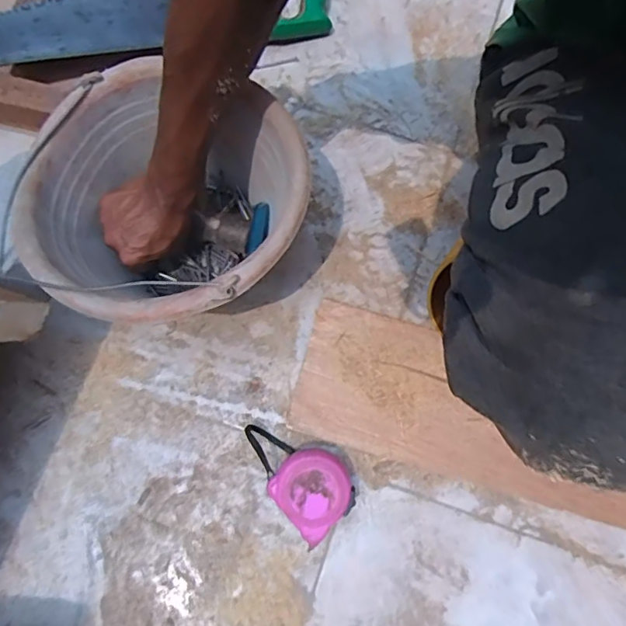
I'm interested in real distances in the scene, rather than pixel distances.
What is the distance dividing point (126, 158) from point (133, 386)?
24.9cm

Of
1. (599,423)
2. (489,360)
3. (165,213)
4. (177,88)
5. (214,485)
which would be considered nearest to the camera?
(599,423)

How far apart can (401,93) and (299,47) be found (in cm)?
14.5

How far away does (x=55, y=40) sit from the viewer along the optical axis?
61.2 cm

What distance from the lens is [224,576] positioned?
542 mm

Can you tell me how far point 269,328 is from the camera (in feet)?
1.98

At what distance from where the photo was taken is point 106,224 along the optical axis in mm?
525

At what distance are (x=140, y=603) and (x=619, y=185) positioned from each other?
56.3 cm

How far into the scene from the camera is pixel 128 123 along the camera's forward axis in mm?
533

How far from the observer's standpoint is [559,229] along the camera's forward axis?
23.7 cm

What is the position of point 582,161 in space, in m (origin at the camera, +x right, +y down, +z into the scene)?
(0.134, -0.075, 0.261)

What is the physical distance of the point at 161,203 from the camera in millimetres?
502

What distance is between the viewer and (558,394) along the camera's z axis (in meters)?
0.21

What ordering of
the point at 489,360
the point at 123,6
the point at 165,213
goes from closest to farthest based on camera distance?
the point at 489,360, the point at 165,213, the point at 123,6

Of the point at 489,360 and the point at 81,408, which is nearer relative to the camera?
the point at 489,360

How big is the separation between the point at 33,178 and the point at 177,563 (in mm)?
404

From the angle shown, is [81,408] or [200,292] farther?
[81,408]

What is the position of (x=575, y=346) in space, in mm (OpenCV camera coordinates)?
(101, 13, 201)

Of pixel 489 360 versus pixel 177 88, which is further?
pixel 177 88

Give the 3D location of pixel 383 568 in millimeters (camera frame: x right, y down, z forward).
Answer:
(73, 266, 547)

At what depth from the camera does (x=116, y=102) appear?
0.51m

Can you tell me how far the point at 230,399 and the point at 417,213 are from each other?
12.17 inches

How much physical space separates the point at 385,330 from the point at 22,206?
1.241 ft
